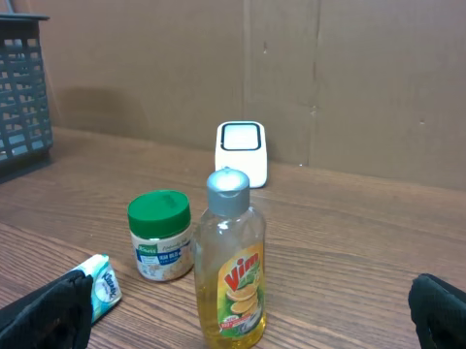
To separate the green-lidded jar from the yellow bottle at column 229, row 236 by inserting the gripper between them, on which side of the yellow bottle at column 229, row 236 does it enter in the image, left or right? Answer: Left.
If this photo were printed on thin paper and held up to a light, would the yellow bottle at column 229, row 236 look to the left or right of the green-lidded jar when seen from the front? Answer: Right.
